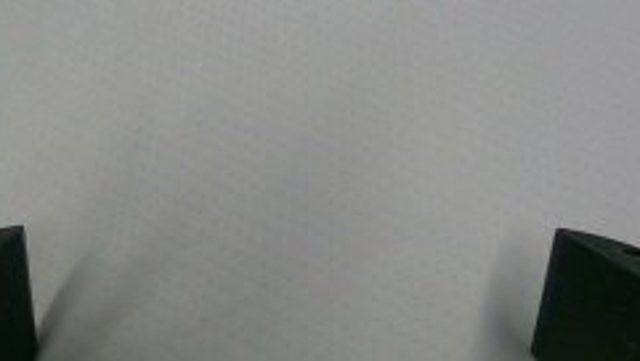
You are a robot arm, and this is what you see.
**Question:** Tell me if pixel (165,62) is farther away than pixel (35,245). True or false?
**Answer:** true

**Question:** Work out how far pixel (614,96) is from the camera's viewpoint. Use millimetres.
**Answer:** Seen from the camera, pixel (614,96) lies at a depth of 174 mm.

**Question:** I want to know how far pixel (338,104) is from the camera. Use millimetres.
**Answer:** Pixel (338,104) has a depth from the camera of 162 mm.

**Question:** Any idea how far pixel (165,62) is from pixel (458,272)? Use millimetres.
**Answer:** Between pixel (165,62) and pixel (458,272), the distance is 96 mm.

**Question:** Estimate how far pixel (436,208) lies from pixel (35,245) in the physical scene. Use millimetres.
**Answer:** Going straight from pixel (35,245) to pixel (436,208) covers 101 mm.

**Question:** What distance separates pixel (65,134) from the camera? Use millimetres.
**Answer:** The estimated depth of pixel (65,134) from the camera is 146 mm.

**Question:** How much is the distance from pixel (614,96) to pixel (338,104)? Use millimetres.
**Answer:** Measured in 3D, the distance from pixel (614,96) to pixel (338,104) is 77 mm.

